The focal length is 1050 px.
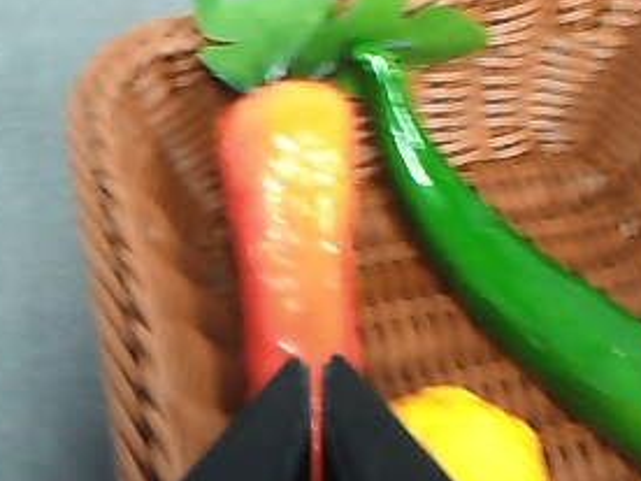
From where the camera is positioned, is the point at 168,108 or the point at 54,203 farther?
the point at 54,203

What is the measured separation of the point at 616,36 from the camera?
33.2 centimetres

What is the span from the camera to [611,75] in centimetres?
33.7

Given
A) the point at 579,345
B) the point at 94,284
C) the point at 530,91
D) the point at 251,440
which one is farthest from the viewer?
the point at 530,91

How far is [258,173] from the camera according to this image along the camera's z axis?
271 millimetres

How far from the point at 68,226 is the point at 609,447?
0.176 metres

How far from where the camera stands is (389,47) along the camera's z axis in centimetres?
30.1

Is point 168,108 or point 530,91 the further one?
point 530,91

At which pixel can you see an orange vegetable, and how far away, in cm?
(296, 219), 26.9 cm

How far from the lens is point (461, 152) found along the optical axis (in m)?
0.344

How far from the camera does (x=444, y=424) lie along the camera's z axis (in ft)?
0.791

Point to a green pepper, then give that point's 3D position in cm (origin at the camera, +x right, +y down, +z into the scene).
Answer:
(579, 340), at (6.8, 2.6, 28.3)

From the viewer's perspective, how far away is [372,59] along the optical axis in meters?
0.293

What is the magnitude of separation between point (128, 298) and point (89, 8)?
18.3cm

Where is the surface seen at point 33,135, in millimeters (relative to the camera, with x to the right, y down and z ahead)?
(-98, -36, 360)

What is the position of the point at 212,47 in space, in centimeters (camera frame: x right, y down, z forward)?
(-3.0, -5.4, 29.0)

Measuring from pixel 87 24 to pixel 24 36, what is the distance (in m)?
0.023

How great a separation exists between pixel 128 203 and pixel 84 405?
7.3cm

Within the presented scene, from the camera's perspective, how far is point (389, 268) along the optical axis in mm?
319
